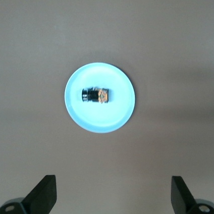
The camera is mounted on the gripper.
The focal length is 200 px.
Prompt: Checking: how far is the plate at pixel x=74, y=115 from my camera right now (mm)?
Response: 534 mm

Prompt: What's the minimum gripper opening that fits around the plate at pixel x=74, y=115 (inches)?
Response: 7.3 in

